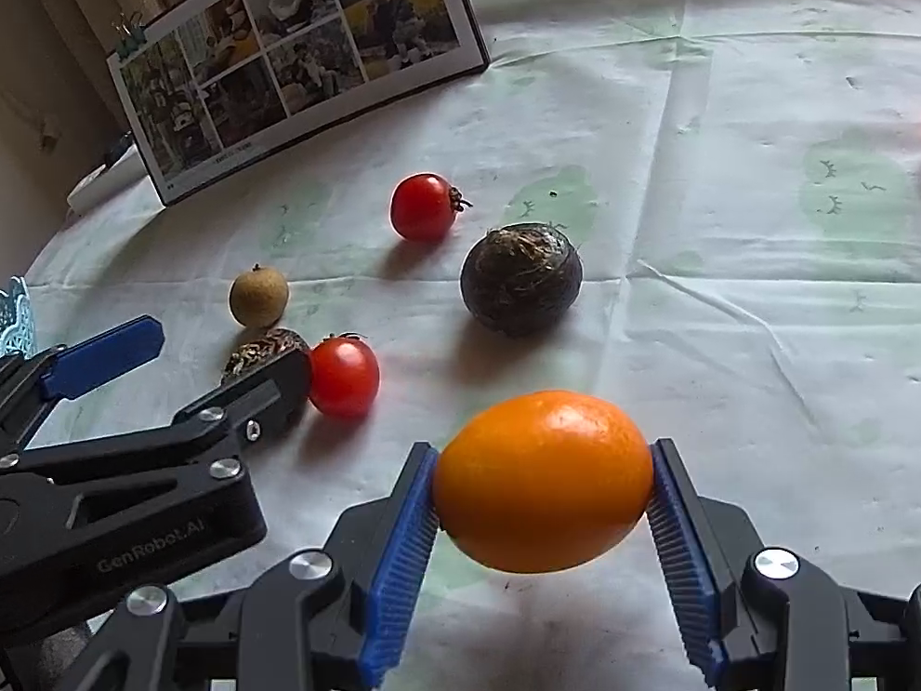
1. Looking at the picture, what's the actual width of the orange near <546, 478>? Give it in cm.
4.2 centimetres
2. Which sits closer to the camera, the tan round fruit near <261, 294> or the orange near <546, 478>, in this frame?
The orange
